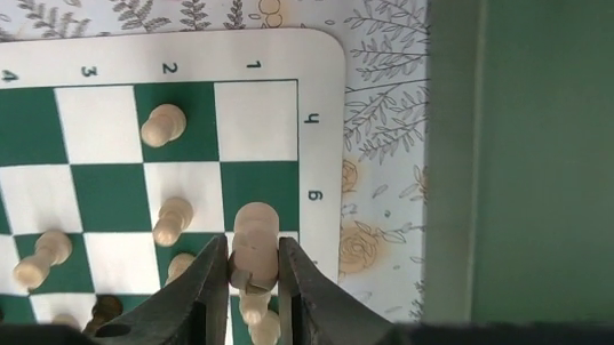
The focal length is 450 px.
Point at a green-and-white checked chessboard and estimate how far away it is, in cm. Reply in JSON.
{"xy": [60, 107], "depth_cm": 20.8}
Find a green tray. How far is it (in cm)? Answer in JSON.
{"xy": [521, 205], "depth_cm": 21.3}
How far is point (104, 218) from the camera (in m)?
0.227
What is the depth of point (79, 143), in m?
0.214
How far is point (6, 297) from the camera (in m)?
0.248
